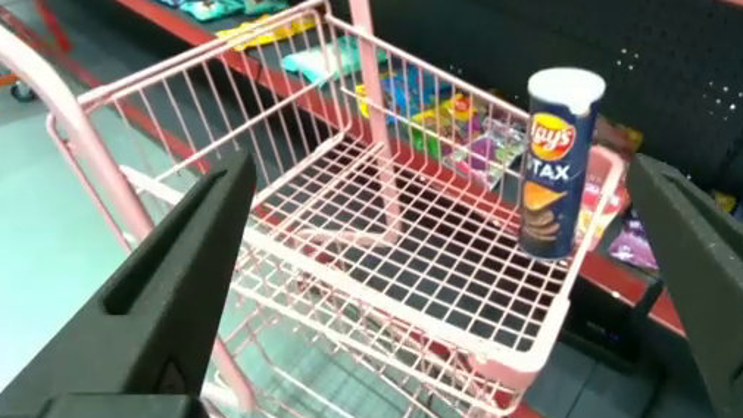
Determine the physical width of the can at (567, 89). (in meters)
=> 0.058 meters.
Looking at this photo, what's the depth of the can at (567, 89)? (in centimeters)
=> 44.1 centimeters.
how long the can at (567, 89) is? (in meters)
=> 0.209 meters.
